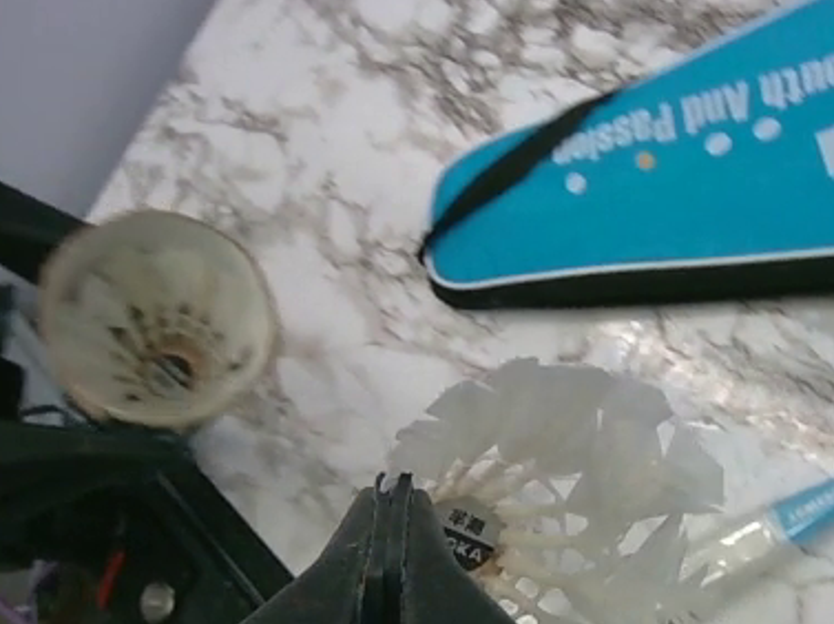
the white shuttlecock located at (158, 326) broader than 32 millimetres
yes

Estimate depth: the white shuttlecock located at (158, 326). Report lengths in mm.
280

